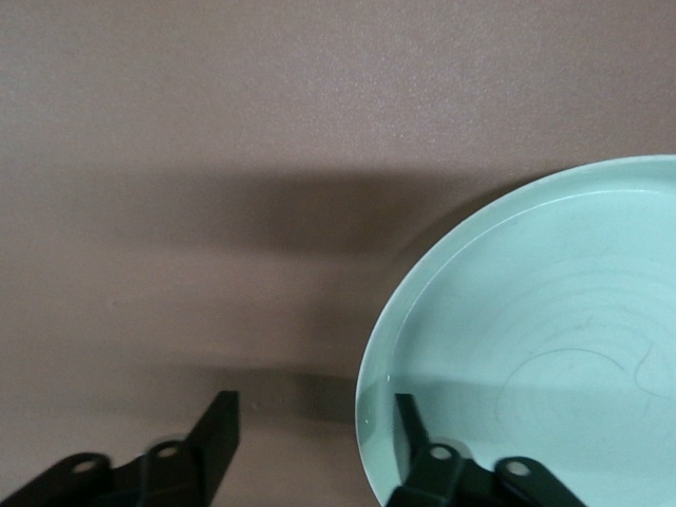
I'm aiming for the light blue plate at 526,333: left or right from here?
Right
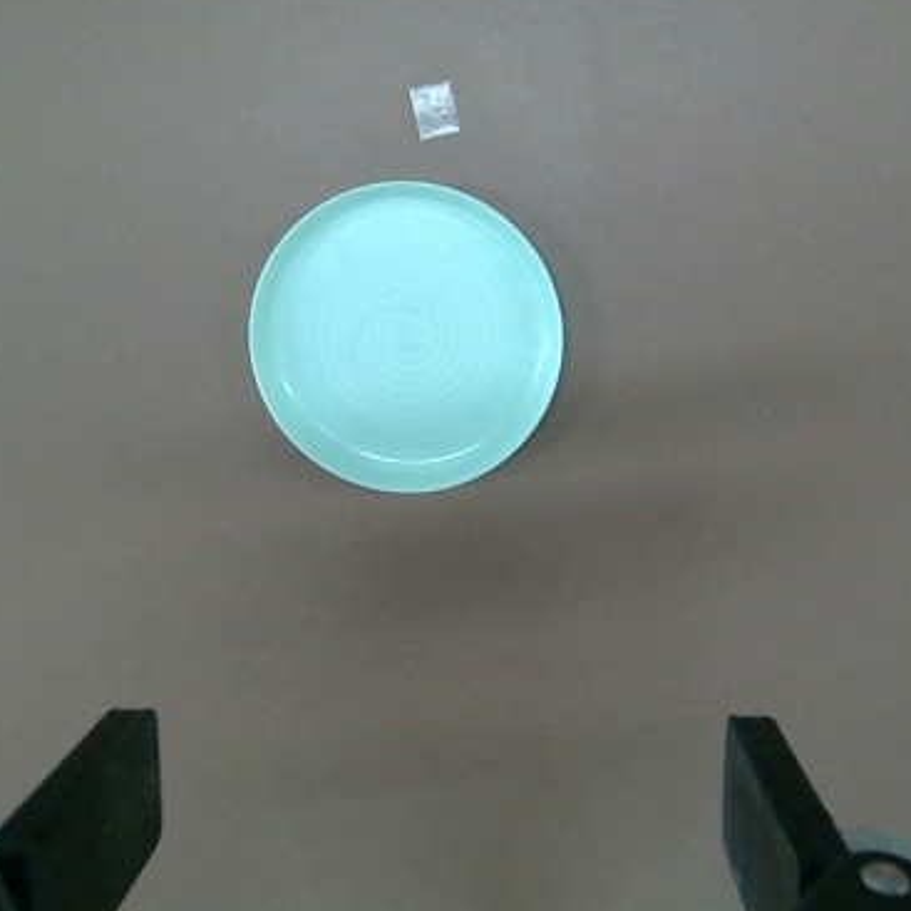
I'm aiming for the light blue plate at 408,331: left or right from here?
Left
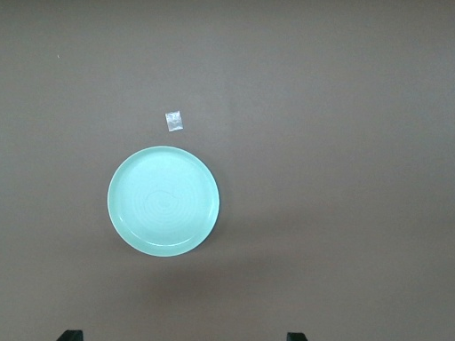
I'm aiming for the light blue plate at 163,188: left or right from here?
Left
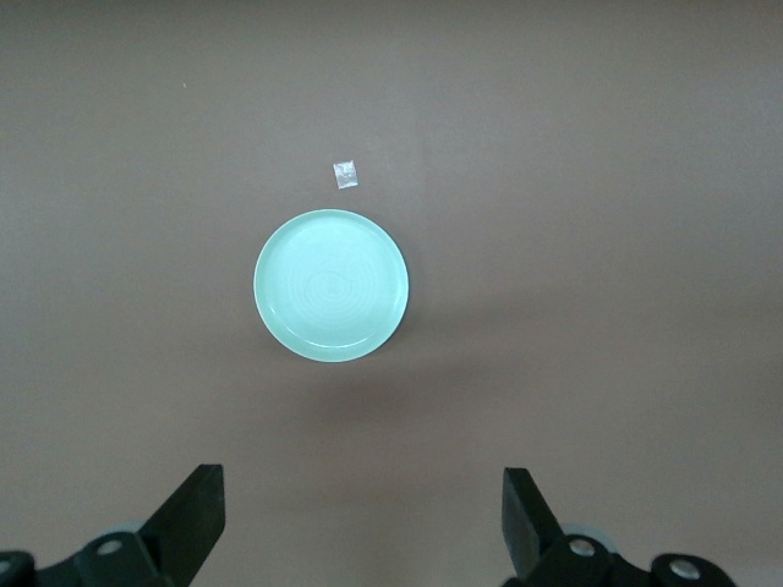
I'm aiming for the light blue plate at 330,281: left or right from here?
Left
